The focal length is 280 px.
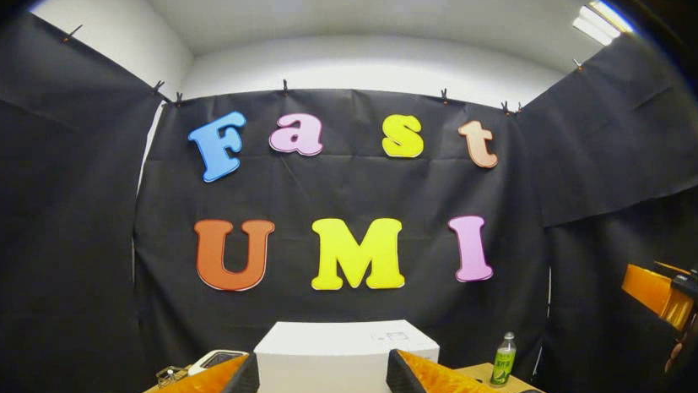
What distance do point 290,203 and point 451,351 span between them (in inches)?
36.67

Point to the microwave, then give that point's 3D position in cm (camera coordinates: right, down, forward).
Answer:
(342, 370), at (-0.6, 38.6, 42.9)

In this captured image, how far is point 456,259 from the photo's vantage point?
98.8 centimetres

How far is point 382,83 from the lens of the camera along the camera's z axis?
1.328 metres

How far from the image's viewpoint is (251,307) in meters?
0.846

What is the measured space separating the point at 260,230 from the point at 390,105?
873 mm

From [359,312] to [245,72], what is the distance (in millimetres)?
1986

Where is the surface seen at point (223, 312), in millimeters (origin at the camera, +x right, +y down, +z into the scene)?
(-457, 466, 816)

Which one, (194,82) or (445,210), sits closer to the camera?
(445,210)

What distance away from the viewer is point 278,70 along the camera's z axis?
69.13 inches

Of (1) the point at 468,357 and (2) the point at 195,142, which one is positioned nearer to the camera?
(1) the point at 468,357

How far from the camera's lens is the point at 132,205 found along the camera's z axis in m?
0.844

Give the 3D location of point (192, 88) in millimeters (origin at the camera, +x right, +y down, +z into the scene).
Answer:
(-1182, -1035, 1727)

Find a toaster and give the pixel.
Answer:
(219, 359)

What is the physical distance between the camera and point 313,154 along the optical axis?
3.598 ft

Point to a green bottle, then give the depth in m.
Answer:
(503, 359), 0.537 m

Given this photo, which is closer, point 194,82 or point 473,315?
point 473,315

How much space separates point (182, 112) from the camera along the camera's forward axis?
109.3 cm

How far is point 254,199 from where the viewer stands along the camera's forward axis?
1.001 m

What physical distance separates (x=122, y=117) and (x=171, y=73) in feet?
3.750
